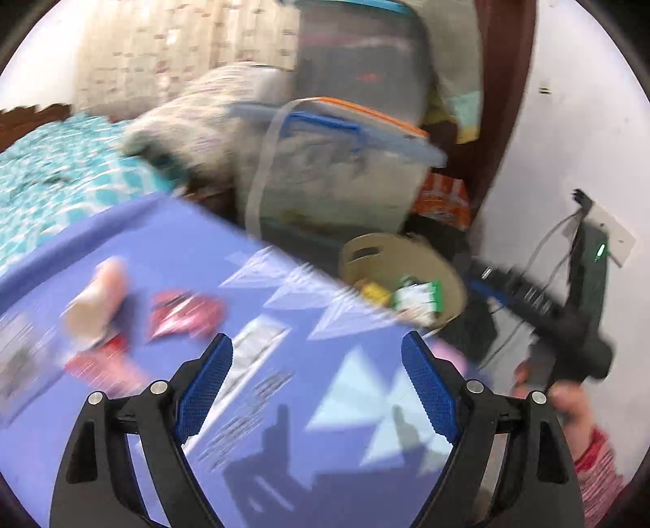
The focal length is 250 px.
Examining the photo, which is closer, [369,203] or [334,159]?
[334,159]

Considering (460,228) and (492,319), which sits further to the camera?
(460,228)

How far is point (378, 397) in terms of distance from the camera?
19.7 centimetres

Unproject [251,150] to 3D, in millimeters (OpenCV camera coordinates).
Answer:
(-148, -265, 481)

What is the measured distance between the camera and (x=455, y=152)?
986 millimetres

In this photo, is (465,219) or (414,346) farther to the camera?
(465,219)

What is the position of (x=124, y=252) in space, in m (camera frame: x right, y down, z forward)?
(-0.290, -0.031, 0.286)

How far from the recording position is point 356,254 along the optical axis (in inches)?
17.66

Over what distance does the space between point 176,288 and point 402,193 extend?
1.462 feet

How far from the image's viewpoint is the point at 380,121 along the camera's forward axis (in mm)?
383

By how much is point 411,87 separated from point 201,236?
1.606ft

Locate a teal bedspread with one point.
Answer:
(61, 178)

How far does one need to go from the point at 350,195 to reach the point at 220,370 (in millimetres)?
459

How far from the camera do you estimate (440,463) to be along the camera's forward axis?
14.9 centimetres

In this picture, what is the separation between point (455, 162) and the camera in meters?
1.008

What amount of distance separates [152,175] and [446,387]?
0.708 metres

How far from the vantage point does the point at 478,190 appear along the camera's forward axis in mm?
1038

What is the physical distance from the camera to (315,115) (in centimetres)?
38.0
